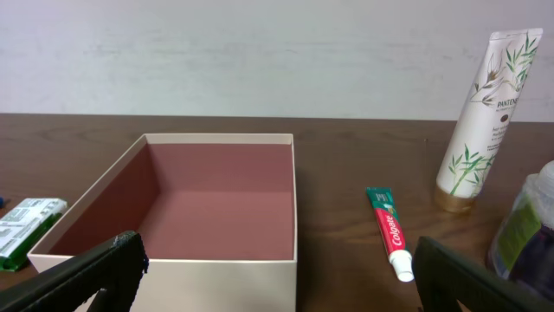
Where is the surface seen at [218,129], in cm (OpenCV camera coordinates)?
(-11.3, -5.1, 56.9)

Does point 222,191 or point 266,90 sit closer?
point 222,191

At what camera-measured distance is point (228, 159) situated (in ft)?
1.20

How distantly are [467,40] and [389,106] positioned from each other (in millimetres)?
170

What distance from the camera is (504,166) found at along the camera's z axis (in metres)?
0.44

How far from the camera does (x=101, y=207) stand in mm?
272

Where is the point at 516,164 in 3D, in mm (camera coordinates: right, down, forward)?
(392, 15, 451)

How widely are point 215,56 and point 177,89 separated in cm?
11.7

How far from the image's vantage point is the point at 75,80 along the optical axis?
610 mm

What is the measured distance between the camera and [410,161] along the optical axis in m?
0.46

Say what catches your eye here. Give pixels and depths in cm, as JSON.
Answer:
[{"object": "toothpaste", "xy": [389, 230], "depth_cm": 30.5}, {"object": "upright lotion tube", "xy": [485, 121], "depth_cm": 29.1}]

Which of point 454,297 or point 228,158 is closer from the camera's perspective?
point 454,297

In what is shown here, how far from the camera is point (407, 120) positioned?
0.60 meters

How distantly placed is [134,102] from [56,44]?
0.18 m

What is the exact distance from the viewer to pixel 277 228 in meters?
0.33

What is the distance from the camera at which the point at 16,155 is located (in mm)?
489

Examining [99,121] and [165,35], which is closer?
[165,35]

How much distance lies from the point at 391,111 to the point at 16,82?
831 mm
